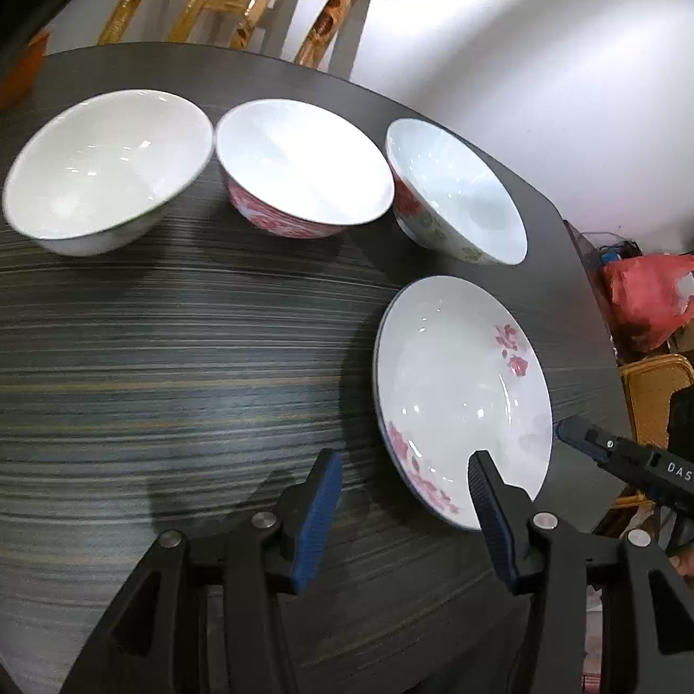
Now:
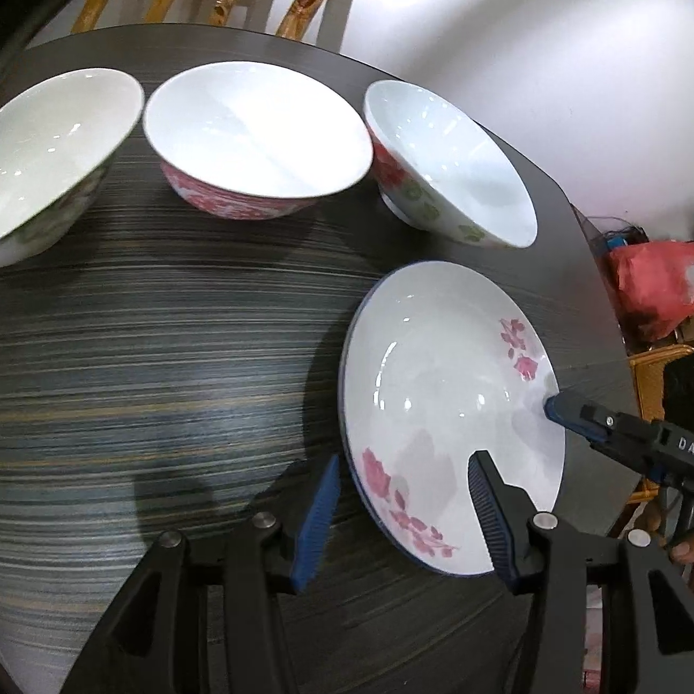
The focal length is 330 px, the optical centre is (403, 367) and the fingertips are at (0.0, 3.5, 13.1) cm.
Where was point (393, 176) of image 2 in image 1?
[409, 206]
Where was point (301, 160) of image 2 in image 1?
[333, 188]
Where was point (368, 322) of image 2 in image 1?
[391, 326]
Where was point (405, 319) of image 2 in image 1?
[421, 325]
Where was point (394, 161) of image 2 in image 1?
[411, 194]
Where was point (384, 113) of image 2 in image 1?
[401, 150]
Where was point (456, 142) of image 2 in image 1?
[459, 173]
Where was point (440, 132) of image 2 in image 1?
[446, 165]
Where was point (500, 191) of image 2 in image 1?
[497, 216]
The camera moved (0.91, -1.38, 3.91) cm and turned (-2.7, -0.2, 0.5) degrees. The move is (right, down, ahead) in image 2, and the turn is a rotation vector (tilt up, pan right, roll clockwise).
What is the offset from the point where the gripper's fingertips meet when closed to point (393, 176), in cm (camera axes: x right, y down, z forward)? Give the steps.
Same point in image 1: (409, 206)
Lens distortion: too large to triangulate
Estimated depth ≈ 14.8 cm
Right of the camera ≈ -0.5 cm
Down from the camera ≈ -9.8 cm
From the fingertips = (right, down, depth) − fingertips = (-0.5, -9.8, 14.8) − (0.0, 3.5, 13.1) = (-0.5, -13.3, 1.7) cm
Between the fingers? no
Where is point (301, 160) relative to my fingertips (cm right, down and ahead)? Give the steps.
Same point in image 1: (333, 188)
Lens distortion: too large to triangulate
Estimated depth ≈ 14.3 cm
Right of the camera ≈ -5.4 cm
Down from the camera ≈ -11.0 cm
From the fingertips = (right, down, depth) − fingertips = (-5.4, -11.0, 14.3) − (0.0, 3.5, 13.1) = (-5.4, -14.5, 1.2) cm
Between the fingers? no
